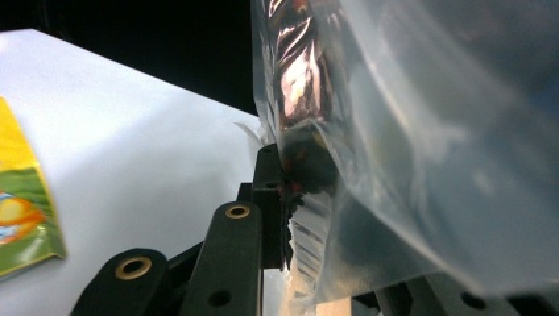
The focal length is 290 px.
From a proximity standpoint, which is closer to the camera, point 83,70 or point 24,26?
point 83,70

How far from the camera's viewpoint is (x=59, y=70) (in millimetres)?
400

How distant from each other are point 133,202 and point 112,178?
0.04m

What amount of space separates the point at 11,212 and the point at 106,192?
0.07 metres

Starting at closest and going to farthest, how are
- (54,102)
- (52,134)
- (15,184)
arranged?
(15,184)
(52,134)
(54,102)

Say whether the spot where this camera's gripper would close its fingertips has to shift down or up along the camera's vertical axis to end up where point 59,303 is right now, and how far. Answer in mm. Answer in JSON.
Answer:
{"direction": "down", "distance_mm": 88}

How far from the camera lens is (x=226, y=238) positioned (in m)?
0.07

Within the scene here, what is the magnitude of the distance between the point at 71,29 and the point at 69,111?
106.2 centimetres

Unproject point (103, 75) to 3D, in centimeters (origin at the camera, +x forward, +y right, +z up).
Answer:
(42.8, -26.5, 12.5)

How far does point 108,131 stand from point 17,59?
191 mm

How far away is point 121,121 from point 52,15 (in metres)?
1.12

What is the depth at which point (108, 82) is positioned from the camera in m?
0.42

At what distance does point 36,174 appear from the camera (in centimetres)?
24.6

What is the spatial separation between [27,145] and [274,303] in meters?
0.27

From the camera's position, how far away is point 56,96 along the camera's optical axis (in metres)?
0.35

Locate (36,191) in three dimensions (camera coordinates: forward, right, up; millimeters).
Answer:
(230, -197, -27)

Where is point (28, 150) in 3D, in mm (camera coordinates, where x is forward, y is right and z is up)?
(260, -231, 7)

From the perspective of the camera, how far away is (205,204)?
0.968 feet

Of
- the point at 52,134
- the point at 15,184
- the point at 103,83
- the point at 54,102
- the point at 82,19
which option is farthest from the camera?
the point at 82,19

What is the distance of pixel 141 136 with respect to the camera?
0.35m

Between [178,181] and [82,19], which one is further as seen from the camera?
[82,19]

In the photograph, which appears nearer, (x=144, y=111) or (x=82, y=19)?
(x=144, y=111)

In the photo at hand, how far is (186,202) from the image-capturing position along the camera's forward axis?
0.952 ft

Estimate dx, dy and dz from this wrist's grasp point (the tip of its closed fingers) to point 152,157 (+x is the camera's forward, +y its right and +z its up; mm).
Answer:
(211, -154, 9)

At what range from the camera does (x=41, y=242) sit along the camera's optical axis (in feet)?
0.65

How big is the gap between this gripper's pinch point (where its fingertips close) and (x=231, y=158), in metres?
0.27

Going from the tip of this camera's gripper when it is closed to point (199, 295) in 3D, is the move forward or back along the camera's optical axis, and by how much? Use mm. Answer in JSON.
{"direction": "back", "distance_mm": 60}
